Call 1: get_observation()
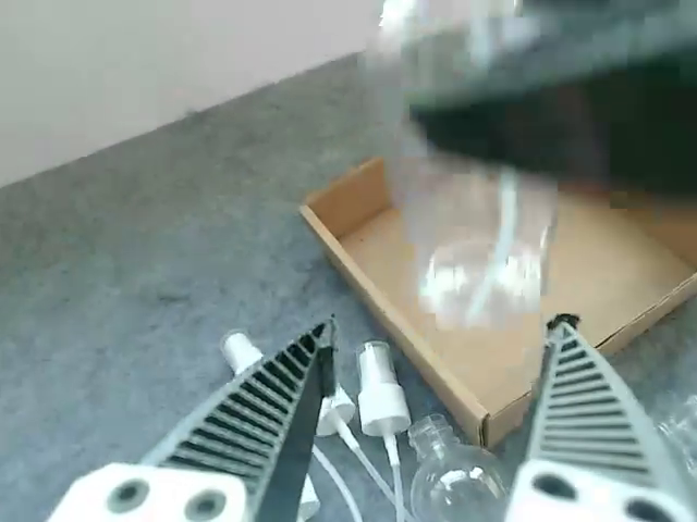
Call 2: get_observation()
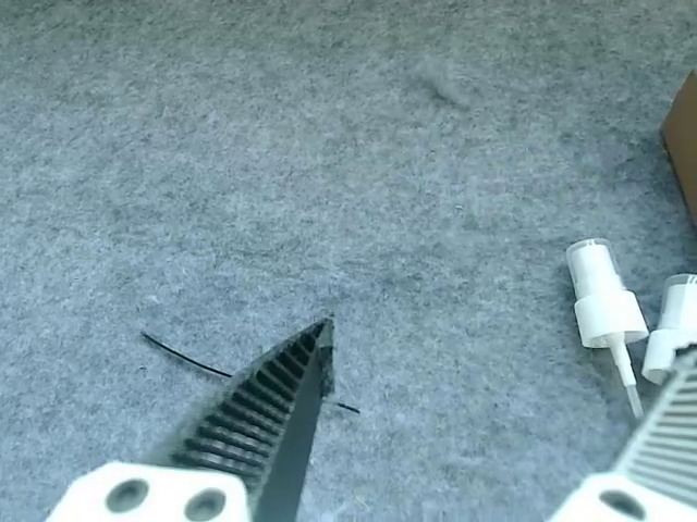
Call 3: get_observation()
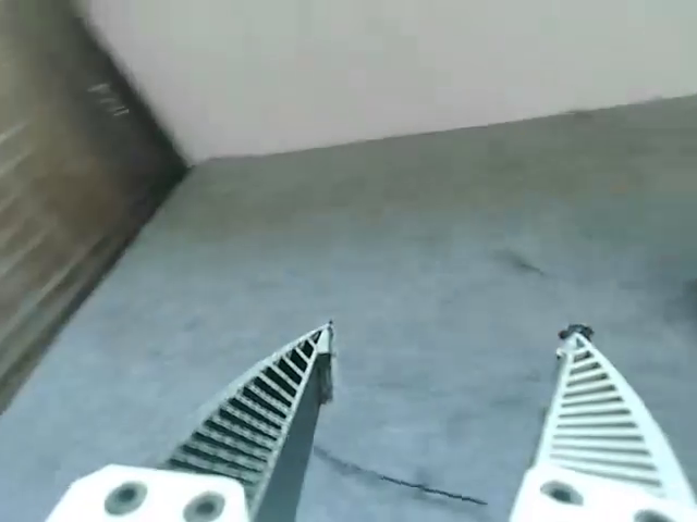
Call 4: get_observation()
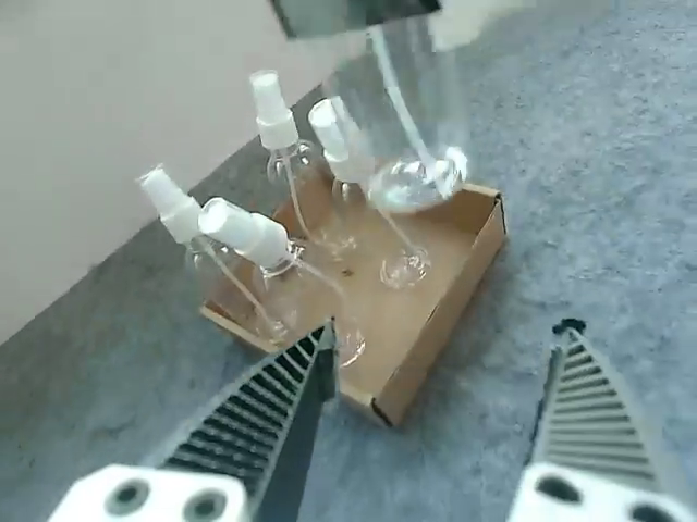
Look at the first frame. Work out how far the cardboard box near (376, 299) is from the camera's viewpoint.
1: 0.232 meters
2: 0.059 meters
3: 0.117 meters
1
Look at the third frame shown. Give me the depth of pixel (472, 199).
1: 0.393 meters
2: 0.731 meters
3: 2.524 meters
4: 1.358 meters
1
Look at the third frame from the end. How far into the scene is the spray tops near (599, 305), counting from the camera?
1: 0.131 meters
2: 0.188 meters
2
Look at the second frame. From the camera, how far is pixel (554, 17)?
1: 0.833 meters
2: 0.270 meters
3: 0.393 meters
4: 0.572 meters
2
